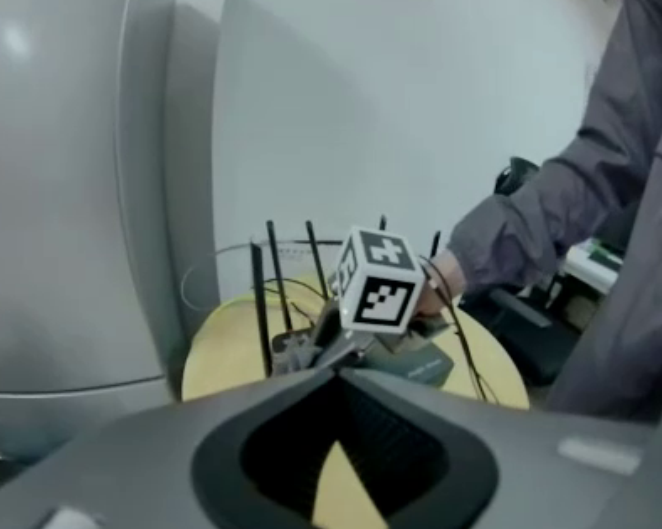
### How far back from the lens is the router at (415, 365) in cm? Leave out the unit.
34.8

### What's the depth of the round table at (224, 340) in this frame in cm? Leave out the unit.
40.9

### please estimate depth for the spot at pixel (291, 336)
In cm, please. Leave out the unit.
38.3

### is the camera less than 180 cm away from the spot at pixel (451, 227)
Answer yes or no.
Yes.

